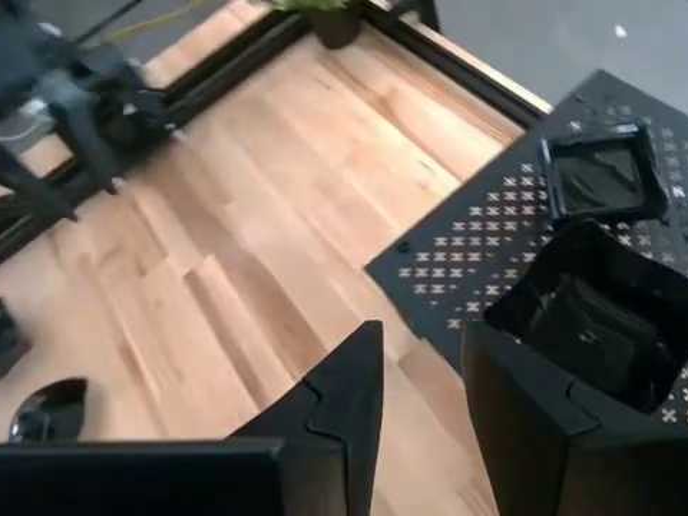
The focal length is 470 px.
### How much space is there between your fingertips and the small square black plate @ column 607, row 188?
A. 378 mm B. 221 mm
B

